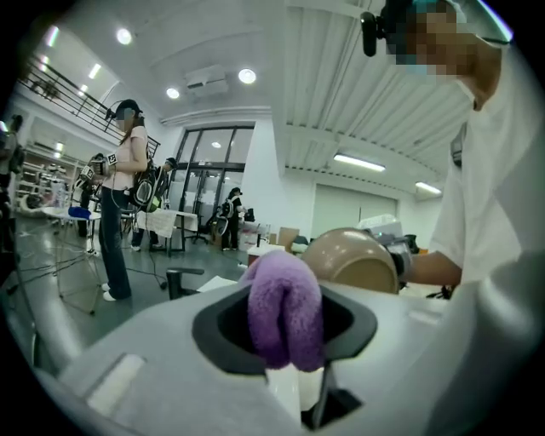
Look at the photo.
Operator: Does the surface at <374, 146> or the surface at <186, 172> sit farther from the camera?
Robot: The surface at <186, 172>.
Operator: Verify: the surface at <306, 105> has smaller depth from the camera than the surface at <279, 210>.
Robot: Yes.
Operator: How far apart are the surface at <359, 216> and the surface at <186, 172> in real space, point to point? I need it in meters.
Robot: 6.87 m.
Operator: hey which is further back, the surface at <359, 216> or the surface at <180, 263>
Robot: The surface at <359, 216>.
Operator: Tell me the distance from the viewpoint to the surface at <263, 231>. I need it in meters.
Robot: 3.60 m.
